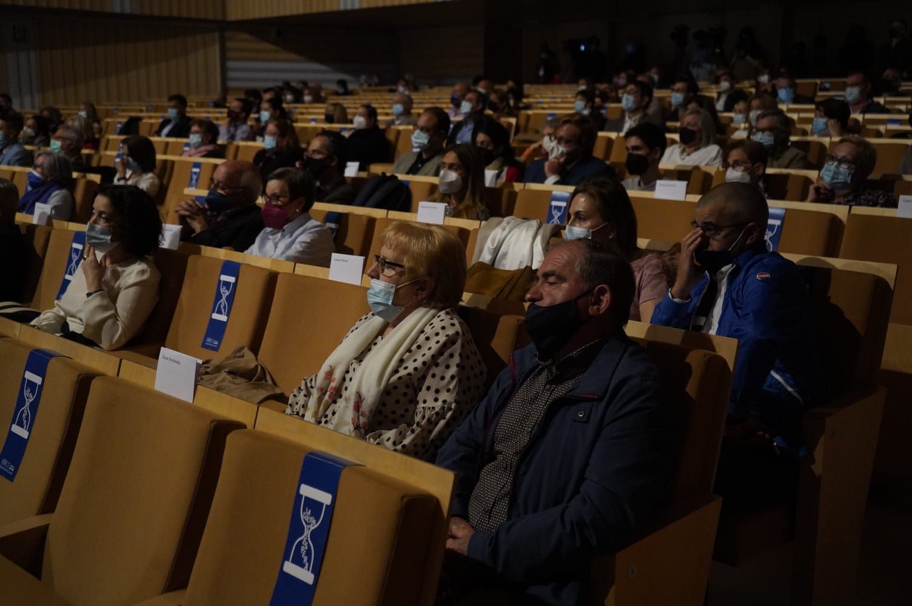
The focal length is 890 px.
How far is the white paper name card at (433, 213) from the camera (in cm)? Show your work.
Edges: (416, 213), (445, 213)
Actual size ≈ 11.6 cm
Size in the image = 445 - 416 = 29 px
Distance from the camera = focal length * actual size / size in the image = 890 * 11.6 / 29 = 356.0 cm
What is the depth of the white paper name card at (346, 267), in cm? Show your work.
Edges: (329, 266), (363, 270)
Actual size ≈ 9.6 cm
Size in the image = sqrt((363 - 329)^2 + (270 - 266)^2) = 34 px
Distance from the camera = focal length * actual size / size in the image = 890 * 9.6 / 34 = 251.3 cm
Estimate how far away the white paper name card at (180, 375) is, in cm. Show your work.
Edges: (182, 353), (172, 396)
Actual size ≈ 8.7 cm
Size in the image = sqrt((182 - 172)^2 + (396 - 353)^2) = 44 px
Distance from the camera = focal length * actual size / size in the image = 890 * 8.7 / 44 = 176.0 cm
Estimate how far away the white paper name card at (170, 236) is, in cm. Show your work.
Edges: (172, 224), (168, 249)
Actual size ≈ 9.6 cm
Size in the image = sqrt((172 - 168)^2 + (249 - 224)^2) = 25 px
Distance from the camera = focal length * actual size / size in the image = 890 * 9.6 / 25 = 341.8 cm
